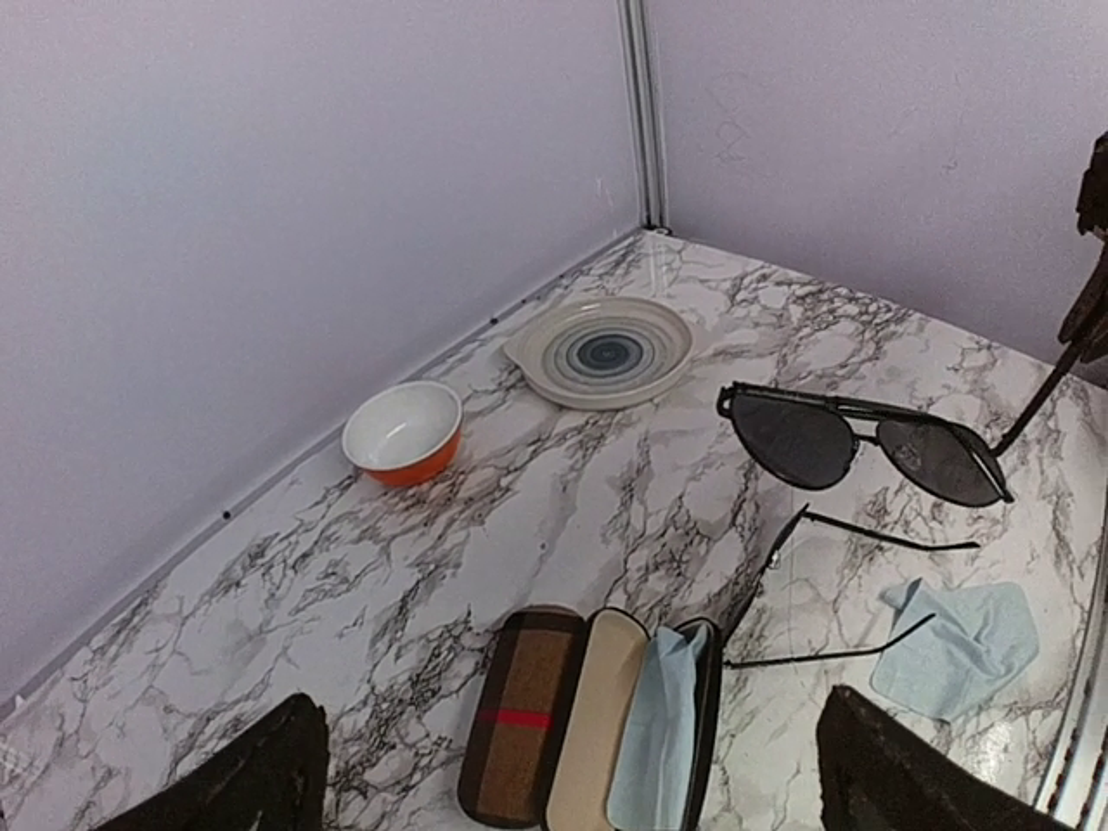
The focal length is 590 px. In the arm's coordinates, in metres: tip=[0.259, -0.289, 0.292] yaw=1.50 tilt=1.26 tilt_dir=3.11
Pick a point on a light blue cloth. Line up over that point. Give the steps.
Light blue cloth: at (953, 665)
Going straight down, the gripper lands: below the image
Offset right in the image: about 0.234 m
Offset up in the image: about 0.094 m
Image right, in the arm's axes = (cos(yaw), sin(yaw)) = (cos(1.50), sin(1.50)) = (0.071, 0.997)
Image up, in the arm's axes = (-sin(yaw), cos(yaw)) = (-0.997, 0.071)
Move = offset right * image right + offset up * image up = 0.234 * (0.071, 0.997) + 0.094 * (-0.997, 0.071) = (-0.077, 0.240) m
New position = tip + move = (0.259, -0.289) + (-0.077, 0.240) = (0.182, -0.049) m
Distance to move = sqrt((-0.077)^2 + 0.240^2) = 0.252 m
Lined up before moving (within 0.02 m)? 0.252 >= 0.02, so no
